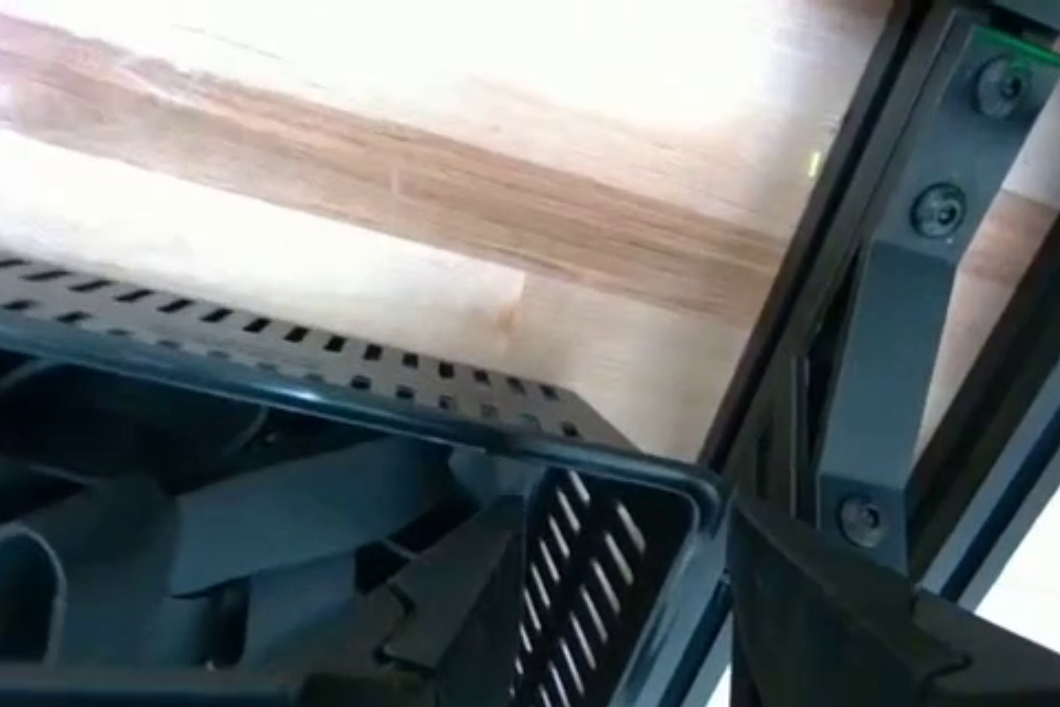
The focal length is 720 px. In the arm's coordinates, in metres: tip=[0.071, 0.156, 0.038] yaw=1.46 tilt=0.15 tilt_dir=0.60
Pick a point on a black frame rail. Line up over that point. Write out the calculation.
Black frame rail: pixel (891, 376)
Going straight down, the gripper lands at: (595, 412)
Offset right in the image ≈ 0.050 m
Offset up in the image ≈ 0.013 m
Image right, in the arm's axes = (cos(yaw), sin(yaw)) = (cos(1.46), sin(1.46)) = (0.111, 0.994)
Image up, in the arm's axes = (-sin(yaw), cos(yaw)) = (-0.994, 0.111)
Move = offset right × image right + offset up × image up = 0.050 × (0.111, 0.994) + 0.013 × (-0.994, 0.111) = (-0.007, 0.051) m
Goal = tip + move = (0.071, 0.156) + (-0.007, 0.051) = (0.064, 0.207) m
Length of the move = √((-0.007)² + 0.051²) = 0.051 m
Lined up to begin with (within 0.02 m)? 0.051 ≥ 0.02, so no
